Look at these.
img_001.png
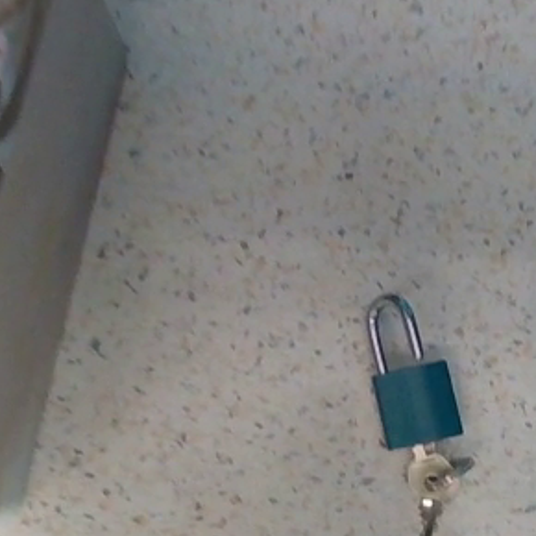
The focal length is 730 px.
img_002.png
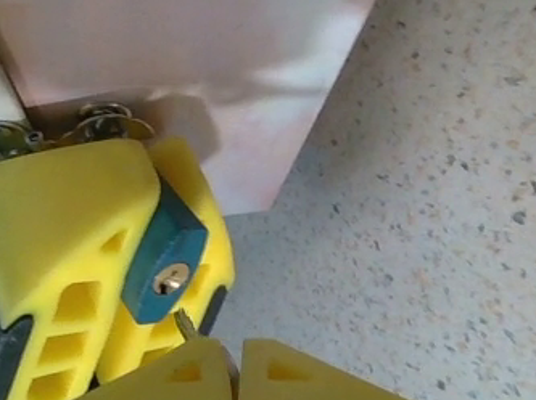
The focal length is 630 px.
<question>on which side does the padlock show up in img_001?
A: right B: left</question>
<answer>A</answer>
